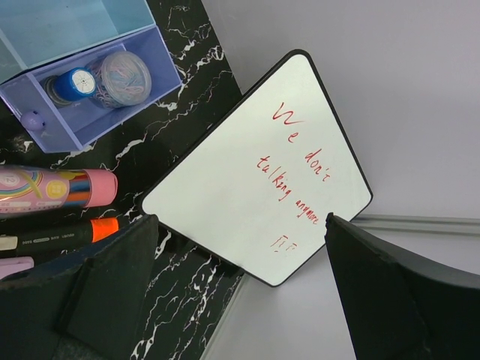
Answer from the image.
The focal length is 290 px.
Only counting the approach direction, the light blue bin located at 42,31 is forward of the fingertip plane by 24.4 cm.
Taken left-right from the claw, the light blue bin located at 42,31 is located 21.2 cm to the left.
